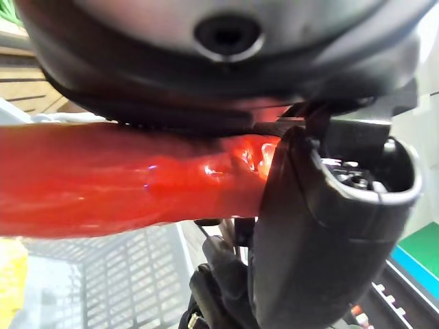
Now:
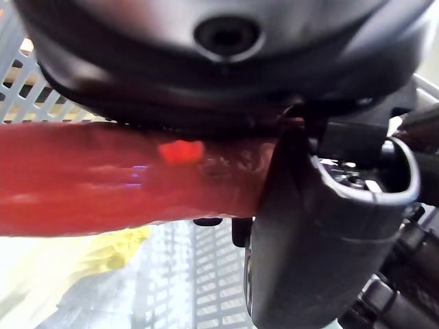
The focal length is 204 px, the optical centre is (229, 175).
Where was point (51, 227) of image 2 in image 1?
on the gripper
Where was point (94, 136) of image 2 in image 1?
on the gripper
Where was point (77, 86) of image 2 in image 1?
on the gripper
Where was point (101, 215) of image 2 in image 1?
moved
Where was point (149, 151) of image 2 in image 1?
moved
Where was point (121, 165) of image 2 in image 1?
moved
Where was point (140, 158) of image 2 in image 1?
moved
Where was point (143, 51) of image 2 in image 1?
on the gripper
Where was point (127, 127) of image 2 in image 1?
on the gripper
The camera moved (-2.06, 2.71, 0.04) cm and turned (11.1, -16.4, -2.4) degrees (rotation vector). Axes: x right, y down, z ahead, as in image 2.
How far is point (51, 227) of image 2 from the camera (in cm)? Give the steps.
Match in image 1: it moves with the camera, so can't triangulate
Depth ≈ 6.5 cm
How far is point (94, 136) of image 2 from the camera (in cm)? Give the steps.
Match in image 1: it moves with the camera, so can't triangulate
Depth ≈ 6.5 cm
